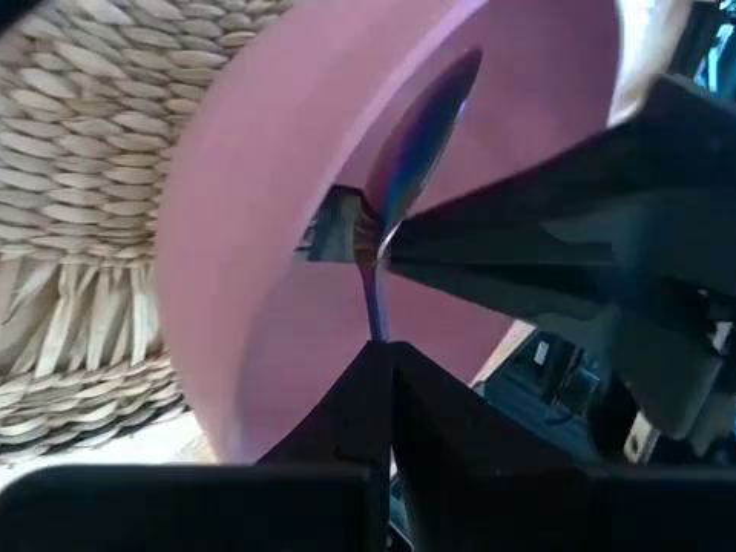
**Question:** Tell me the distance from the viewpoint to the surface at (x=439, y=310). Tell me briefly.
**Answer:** Measured from the camera, the surface at (x=439, y=310) is 18.6 cm away.

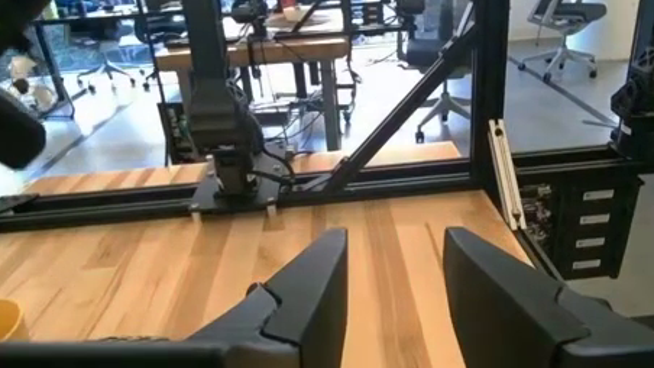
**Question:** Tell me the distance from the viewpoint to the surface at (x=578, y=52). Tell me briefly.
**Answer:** Measured from the camera, the surface at (x=578, y=52) is 424.6 cm away.

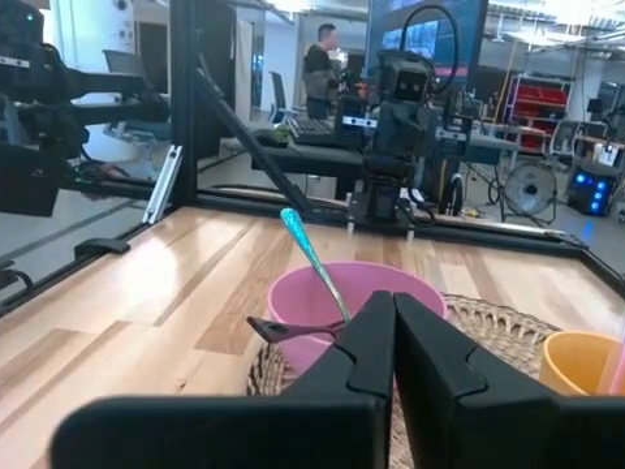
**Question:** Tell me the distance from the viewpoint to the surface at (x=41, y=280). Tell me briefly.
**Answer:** Measured from the camera, the surface at (x=41, y=280) is 49.7 cm away.

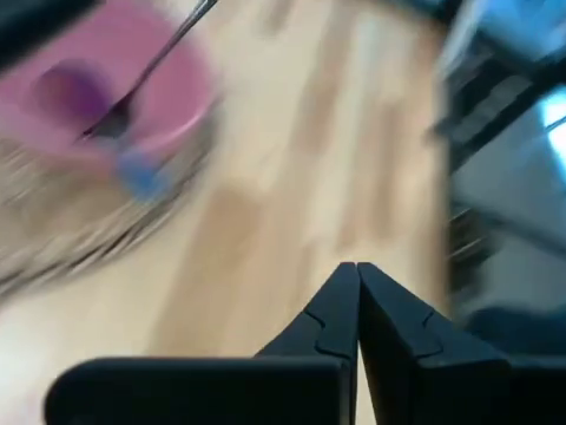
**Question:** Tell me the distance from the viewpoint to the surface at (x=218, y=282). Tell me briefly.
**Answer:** Measured from the camera, the surface at (x=218, y=282) is 29.7 cm away.

